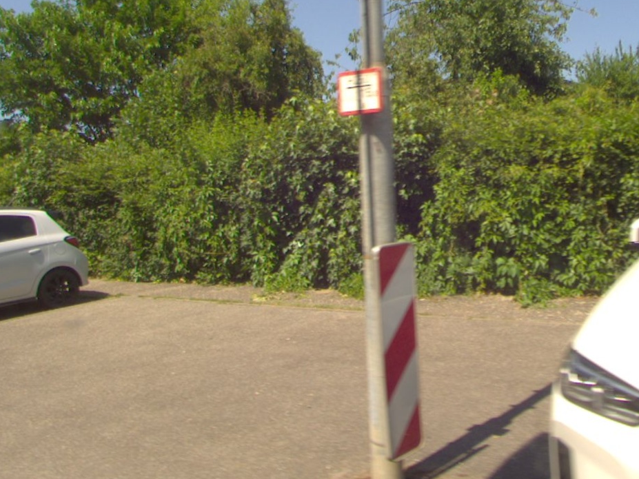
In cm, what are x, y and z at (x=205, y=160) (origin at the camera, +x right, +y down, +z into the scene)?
(-181, -122, 1129)

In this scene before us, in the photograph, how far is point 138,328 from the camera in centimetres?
819

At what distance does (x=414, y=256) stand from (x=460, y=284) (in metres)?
5.27

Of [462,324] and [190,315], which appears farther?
[190,315]

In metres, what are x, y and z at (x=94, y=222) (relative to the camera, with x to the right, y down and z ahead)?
(-4.13, -0.31, 13.30)

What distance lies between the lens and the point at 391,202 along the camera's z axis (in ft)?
33.5

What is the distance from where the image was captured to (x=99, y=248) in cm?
1350

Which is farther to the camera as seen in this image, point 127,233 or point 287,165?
point 127,233

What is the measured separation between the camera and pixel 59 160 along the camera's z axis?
13993mm

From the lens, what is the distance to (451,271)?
8.44 m

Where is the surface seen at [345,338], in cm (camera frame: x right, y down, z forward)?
(27, 93, 672)

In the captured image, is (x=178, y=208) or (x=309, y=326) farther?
(x=178, y=208)

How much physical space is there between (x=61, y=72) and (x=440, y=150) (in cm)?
1910

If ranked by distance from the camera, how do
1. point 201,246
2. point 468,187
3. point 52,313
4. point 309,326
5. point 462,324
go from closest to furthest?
point 462,324 → point 309,326 → point 468,187 → point 52,313 → point 201,246

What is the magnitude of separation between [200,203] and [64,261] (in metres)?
2.09

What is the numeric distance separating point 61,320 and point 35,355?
1.82 meters

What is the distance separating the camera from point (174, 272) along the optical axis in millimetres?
12027

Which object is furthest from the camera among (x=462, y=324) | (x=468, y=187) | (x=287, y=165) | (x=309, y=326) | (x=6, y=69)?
(x=6, y=69)

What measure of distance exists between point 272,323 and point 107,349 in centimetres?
171

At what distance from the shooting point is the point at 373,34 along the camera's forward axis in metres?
3.21

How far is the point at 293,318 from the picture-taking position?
791cm

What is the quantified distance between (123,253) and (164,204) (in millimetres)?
1529

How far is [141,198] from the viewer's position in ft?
40.3
